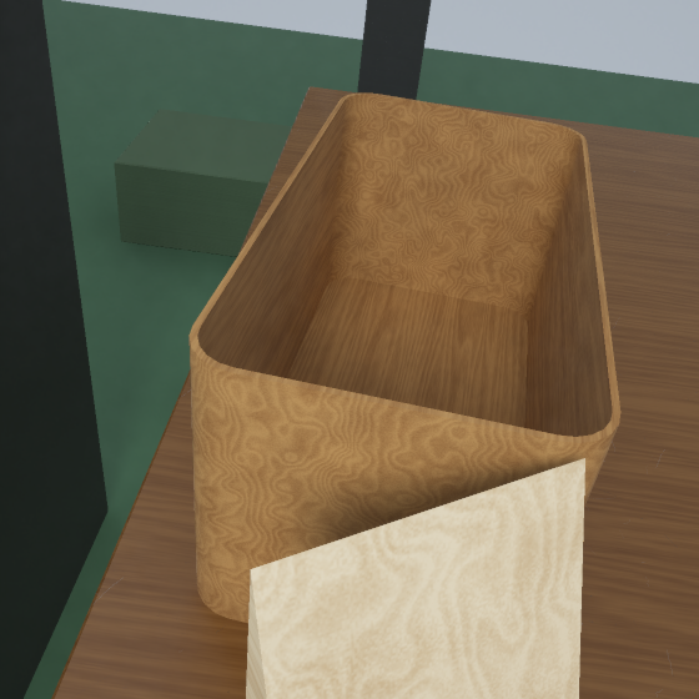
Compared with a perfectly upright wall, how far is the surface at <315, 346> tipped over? Approx. 90°
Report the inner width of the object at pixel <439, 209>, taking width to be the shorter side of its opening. Approx. 16.2 cm
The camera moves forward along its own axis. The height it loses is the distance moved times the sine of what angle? Approx. 37°
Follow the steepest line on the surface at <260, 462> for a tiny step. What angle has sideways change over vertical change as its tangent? Approx. 0°
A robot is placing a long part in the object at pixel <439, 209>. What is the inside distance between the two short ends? Approx. 32.4 cm
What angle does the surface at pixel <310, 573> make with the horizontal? Approx. 69°
